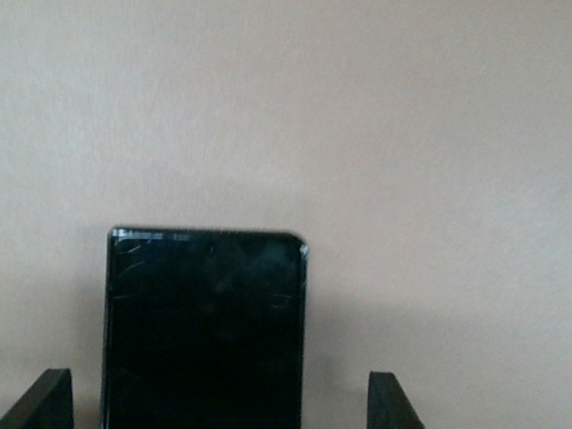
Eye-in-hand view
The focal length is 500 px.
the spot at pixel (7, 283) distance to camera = 17.6 centimetres
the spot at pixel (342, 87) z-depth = 19.6 centimetres
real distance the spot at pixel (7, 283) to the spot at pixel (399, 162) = 15.5 centimetres
